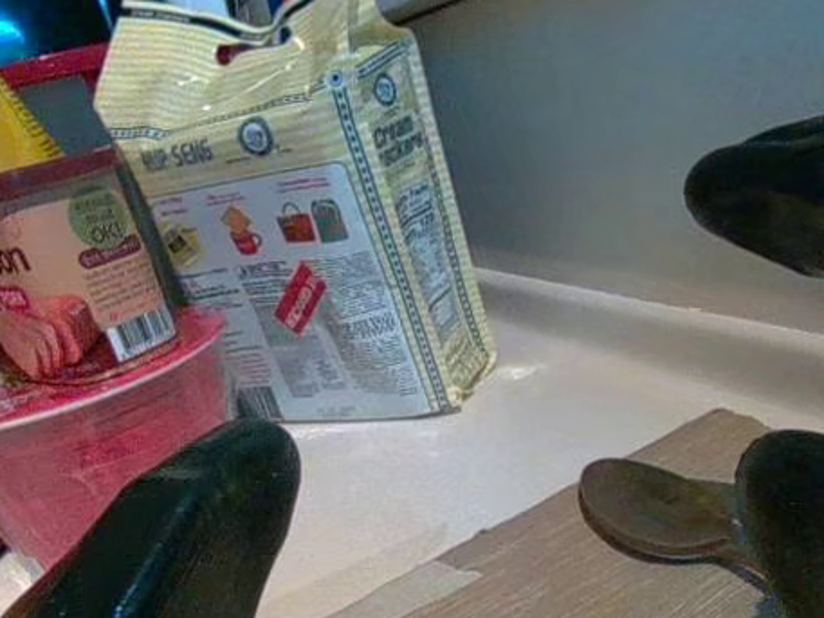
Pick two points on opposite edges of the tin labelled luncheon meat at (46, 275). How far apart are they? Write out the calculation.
Physical size: about 7.8 cm
Edge pixels: (11, 171), (84, 383)
Size in the image = sqrt((84 - 11)^2 + (383 - 171)^2) = 224 px
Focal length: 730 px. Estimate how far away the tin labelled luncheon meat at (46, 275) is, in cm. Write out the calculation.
Depth = focal length * physical size / size in the image = 730 * 7.8 / 224 = 25.4 cm
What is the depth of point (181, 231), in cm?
36.2
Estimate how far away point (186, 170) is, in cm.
33.9
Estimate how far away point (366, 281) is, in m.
0.347
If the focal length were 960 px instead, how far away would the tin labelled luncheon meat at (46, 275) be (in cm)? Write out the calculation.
Depth = focal length * physical size / size in the image = 960 * 7.8 / 224 = 33.4 cm
